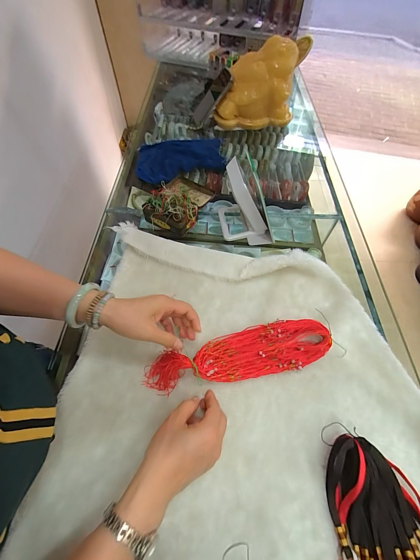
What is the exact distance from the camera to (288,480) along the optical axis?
1.073 ft

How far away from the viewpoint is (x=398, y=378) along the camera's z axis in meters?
0.381

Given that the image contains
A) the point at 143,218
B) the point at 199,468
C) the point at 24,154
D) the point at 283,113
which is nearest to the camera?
the point at 199,468

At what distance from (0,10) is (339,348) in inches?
54.46

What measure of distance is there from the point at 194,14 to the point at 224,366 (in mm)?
1299

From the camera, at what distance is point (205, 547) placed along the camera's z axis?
29.5 centimetres

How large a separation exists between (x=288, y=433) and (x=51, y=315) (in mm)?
366

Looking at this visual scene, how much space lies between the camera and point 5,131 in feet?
3.259

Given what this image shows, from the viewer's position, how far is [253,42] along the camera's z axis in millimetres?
989

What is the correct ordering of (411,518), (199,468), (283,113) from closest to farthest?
1. (199,468)
2. (411,518)
3. (283,113)

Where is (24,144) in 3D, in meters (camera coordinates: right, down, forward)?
(-0.754, -0.550, 1.024)

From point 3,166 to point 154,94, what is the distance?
71.2cm

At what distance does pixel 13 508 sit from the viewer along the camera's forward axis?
26.4cm

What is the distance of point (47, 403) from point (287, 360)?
33.2cm

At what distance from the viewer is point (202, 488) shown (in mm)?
322

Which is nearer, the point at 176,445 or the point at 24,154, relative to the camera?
the point at 176,445

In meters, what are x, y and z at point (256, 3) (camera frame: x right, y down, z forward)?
(0.175, -1.032, 0.943)

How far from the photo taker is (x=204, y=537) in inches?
11.80

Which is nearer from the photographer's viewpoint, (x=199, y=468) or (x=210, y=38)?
(x=199, y=468)

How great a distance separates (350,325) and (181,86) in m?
1.098

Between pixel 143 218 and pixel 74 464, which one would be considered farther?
pixel 143 218

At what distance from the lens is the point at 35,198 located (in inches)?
45.13

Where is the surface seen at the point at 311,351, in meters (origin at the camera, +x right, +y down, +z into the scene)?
(0.157, 0.111, 0.391)
